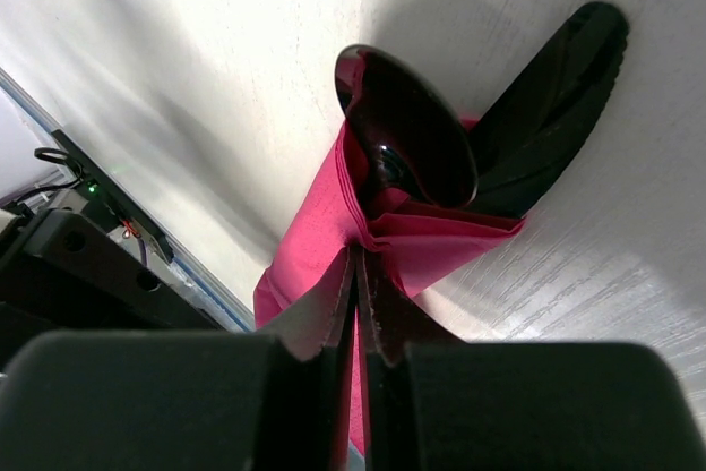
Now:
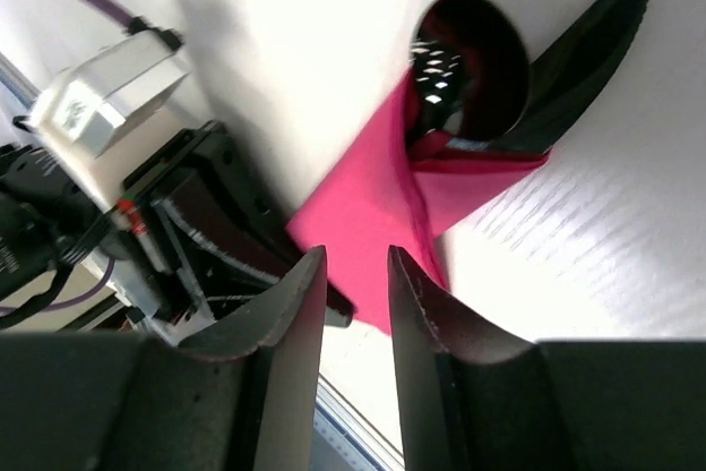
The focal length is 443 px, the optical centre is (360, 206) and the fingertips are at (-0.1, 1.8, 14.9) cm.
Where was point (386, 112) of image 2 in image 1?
[332, 165]
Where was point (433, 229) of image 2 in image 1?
[406, 289]
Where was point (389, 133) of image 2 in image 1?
[341, 186]
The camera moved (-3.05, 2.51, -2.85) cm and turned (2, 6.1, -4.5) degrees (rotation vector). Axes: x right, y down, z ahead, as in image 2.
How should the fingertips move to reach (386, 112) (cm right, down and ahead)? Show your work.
Match in image 1: (332, 165)
Lens distortion: small
Without the rotation = (332, 165) rotated by (-2, -6.1, 4.5) degrees = (287, 176)
Disparity in x = 287 - 386 = -99 px
Pixels from centre = 287 - 360 = -73 px
Depth = (focal length * move right - pixels from centre * move ahead) / disparity = (443 * (-3.05) - (-73) * (-2.85)) / (-99) = (-1351.15 - 208.05) / (-99) = -1559.2 / (-99) = 15.7 cm
Right of the camera = (x - centre x) * depth / focal length = (386 - 360) * 15.7 / 443 = 0.9 cm
Down from the camera = (y - centre y) * depth / focal length = (112 - 206) * 15.7 / 443 = -3.3 cm
From the fingertips = (right, down, depth) - fingertips = (0.9, -3.3, 15.7) - (-0.1, 1.8, 14.9) = (1.0, -5.1, 0.8) cm
Would the fingertips close on that exact spot? no
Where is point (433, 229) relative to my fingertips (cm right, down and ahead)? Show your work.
Match in image 1: (406, 289)
Lens distortion: small
Without the rotation = (406, 289) rotated by (-2, -6.1, 4.5) degrees = (352, 306)
Disparity in x = 352 - 433 = -81 px
Pixels from centre = 352 - 360 = -8 px
Depth = (focal length * move right - pixels from centre * move ahead) / disparity = (443 * (-3.05) - (-8) * (-2.85)) / (-81) = (-1351.15 - 22.8) / (-81) = -1373.95 / (-81) = 17.0 cm
Right of the camera = (x - centre x) * depth / focal length = (433 - 360) * 17.0 / 443 = 2.8 cm
Down from the camera = (y - centre y) * depth / focal length = (229 - 206) * 17.0 / 443 = 0.9 cm
From the fingertips = (right, down, depth) - fingertips = (2.8, 0.9, 17.0) - (-0.1, 1.8, 14.9) = (2.9, -0.9, 2.1) cm
Would the fingertips close on that exact spot? no
